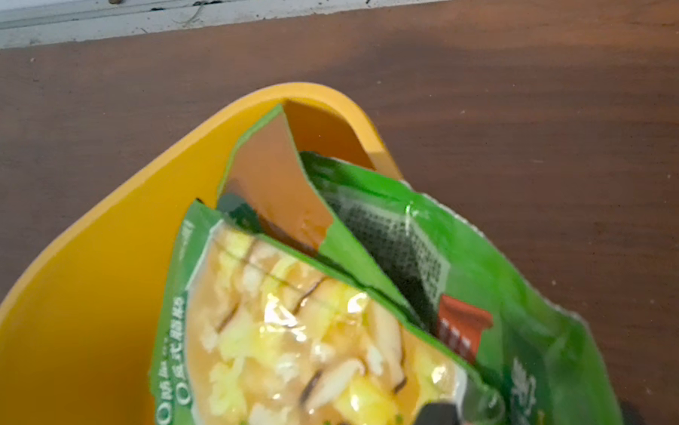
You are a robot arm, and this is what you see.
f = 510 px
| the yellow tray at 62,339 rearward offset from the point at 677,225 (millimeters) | 63 |
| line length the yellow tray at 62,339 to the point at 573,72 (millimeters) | 223 |
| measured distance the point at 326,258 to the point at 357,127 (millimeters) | 42 |
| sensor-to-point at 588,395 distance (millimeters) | 74 |
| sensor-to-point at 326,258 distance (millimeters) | 132 |
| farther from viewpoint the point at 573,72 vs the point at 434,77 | point at 434,77 |
